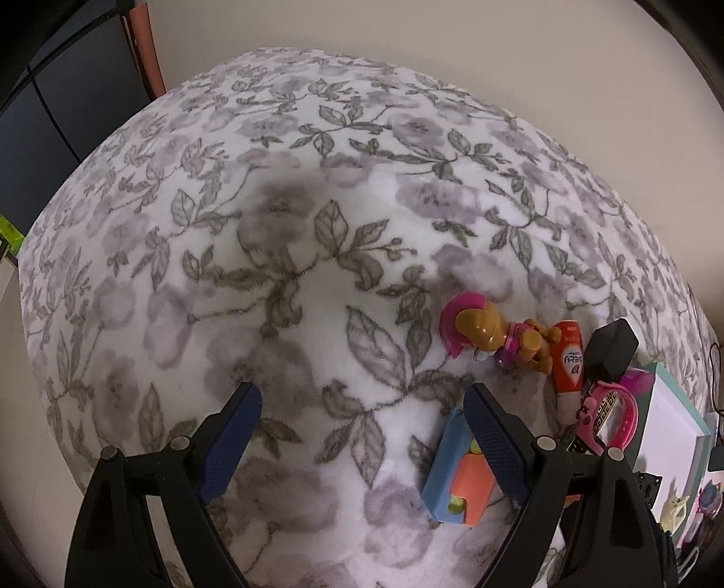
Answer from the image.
Question: Who is nearer to the camera, the spot at <306, 243> or the spot at <352, 372>?
Answer: spot at <352, 372>

Question: Does the spot at <516, 482> lie farther from the camera than the spot at <294, 398>? Yes or no?
Answer: No.

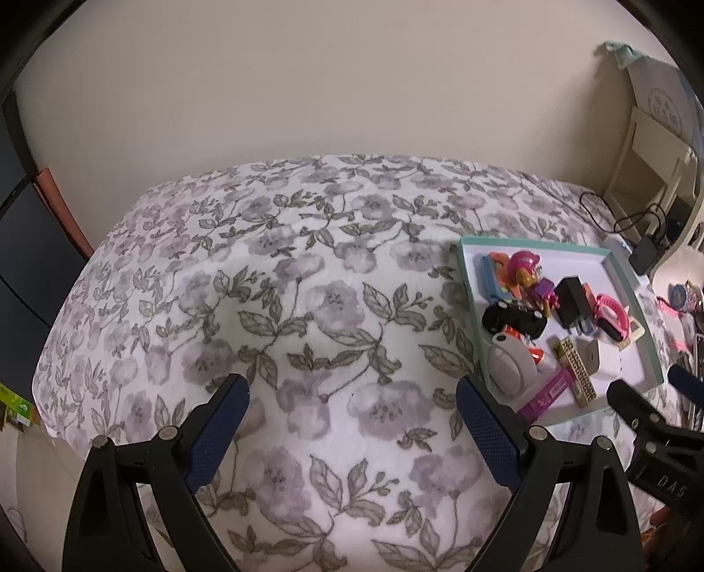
Question: Who is nearer to the camera, the spot at <202, 496> or the spot at <557, 207>?
Answer: spot at <202, 496>

Question: Does the spot at <557, 396> lie farther from the camera than the spot at <199, 338>? Yes or no?
Answer: No.

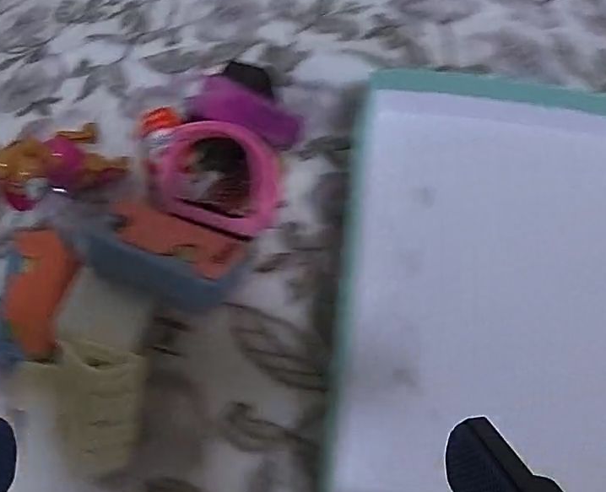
Question: Who is nearer to the camera, the spot at <151, 143> or the spot at <570, 486>?
Answer: spot at <570, 486>

Question: Does the spot at <355, 483> lie farther from the camera than the spot at <252, 364>? Yes or no?
Answer: No.

